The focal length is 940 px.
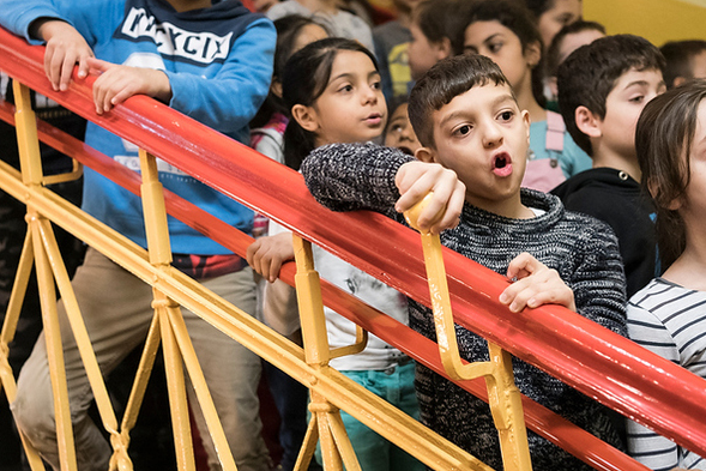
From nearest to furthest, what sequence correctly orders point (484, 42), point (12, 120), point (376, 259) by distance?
point (376, 259), point (12, 120), point (484, 42)

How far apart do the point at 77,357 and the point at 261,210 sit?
2.92 ft

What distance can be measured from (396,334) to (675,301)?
552 millimetres

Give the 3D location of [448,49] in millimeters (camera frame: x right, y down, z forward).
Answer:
(376, -729, 3655)

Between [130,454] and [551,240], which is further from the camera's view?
[130,454]

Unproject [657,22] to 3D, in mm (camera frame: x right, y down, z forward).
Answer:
(1371, -961, 4185)

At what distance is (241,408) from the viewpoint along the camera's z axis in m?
2.04

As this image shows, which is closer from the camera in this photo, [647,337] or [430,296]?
[430,296]

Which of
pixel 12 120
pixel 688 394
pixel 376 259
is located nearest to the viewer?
pixel 688 394

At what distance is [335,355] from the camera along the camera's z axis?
1490 millimetres

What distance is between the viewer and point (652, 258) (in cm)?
210

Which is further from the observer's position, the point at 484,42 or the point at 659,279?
the point at 484,42

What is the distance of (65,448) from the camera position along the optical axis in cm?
189

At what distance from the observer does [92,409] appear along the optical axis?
2.39 metres

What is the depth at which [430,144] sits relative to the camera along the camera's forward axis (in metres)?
1.78

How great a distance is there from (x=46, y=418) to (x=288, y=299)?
587mm

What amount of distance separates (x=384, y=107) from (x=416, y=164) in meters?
1.22

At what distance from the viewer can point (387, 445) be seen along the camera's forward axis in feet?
6.83

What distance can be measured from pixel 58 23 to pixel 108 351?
29.4 inches

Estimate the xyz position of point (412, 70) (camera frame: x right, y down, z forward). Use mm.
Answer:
(264, -729, 4111)

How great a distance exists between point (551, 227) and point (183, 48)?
41.5 inches

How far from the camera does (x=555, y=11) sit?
419cm

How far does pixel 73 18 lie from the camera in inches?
87.9
